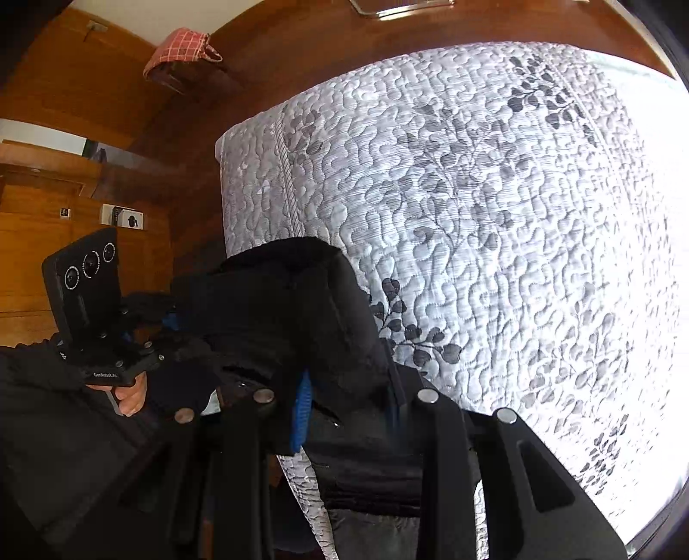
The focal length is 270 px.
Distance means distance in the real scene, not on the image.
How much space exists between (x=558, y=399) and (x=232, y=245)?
1.748 ft

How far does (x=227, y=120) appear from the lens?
1107mm

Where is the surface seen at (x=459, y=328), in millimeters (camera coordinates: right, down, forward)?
(130, 53, 282)

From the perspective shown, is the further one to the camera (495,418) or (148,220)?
(148,220)

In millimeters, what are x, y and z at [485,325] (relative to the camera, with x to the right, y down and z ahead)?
(160, 50, 273)

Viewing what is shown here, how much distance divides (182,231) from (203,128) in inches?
24.26

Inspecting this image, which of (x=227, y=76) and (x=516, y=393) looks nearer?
(x=516, y=393)

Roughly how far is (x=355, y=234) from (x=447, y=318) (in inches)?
5.77

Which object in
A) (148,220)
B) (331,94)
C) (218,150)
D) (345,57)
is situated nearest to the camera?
(331,94)

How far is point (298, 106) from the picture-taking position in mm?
348

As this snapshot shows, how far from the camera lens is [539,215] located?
253 millimetres

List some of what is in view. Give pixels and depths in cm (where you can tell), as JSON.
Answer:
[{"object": "bed", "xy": [495, 215], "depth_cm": 26.9}, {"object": "pants", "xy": [293, 301]}]

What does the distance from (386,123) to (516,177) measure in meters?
0.183

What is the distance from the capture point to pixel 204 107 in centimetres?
116.9

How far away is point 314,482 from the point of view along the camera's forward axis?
13.85 inches

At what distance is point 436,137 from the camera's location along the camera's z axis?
0.938 ft

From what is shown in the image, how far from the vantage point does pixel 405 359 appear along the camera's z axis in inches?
11.83

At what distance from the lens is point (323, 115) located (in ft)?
1.080
